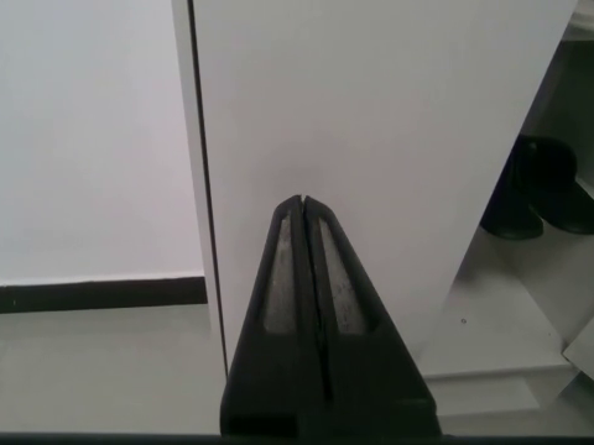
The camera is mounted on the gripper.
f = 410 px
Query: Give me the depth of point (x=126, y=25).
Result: Estimated at 446 mm.
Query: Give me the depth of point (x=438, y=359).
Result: Estimated at 542 mm.
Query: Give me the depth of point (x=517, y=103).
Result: Estimated at 285 mm.
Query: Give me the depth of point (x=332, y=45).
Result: Estimated at 236 mm.
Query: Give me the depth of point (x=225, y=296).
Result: Estimated at 352 mm.
